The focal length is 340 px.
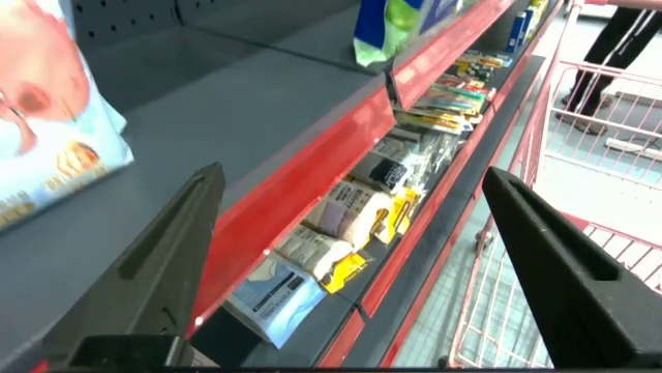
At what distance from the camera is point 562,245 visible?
0.10m

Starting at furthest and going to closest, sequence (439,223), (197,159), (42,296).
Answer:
(439,223) → (197,159) → (42,296)

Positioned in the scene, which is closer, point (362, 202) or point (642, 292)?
point (642, 292)

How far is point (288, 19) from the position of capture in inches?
18.16

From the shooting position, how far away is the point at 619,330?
7.0 centimetres

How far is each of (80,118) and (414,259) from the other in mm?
1016

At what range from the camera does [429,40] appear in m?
0.37

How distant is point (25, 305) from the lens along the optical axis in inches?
6.08

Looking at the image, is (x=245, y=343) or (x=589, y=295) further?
(x=245, y=343)

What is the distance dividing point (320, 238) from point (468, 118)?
2.062 ft

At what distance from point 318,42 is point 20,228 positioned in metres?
0.31

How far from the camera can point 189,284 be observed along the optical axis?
0.10 meters

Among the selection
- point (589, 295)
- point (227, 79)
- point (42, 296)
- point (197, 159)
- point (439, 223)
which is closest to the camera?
point (589, 295)

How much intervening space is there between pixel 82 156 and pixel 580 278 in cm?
24.0

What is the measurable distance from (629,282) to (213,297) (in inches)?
7.21

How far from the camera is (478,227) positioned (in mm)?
1341

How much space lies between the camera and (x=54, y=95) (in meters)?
0.17

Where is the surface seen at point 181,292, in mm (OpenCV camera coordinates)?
(-42, 28, 95)

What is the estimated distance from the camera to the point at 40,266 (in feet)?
0.56

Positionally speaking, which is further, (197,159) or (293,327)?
(293,327)

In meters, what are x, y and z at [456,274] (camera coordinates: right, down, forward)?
(0.443, 0.286, 1.188)

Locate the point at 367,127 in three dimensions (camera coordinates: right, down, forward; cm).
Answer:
(3.2, -5.6, 29.4)
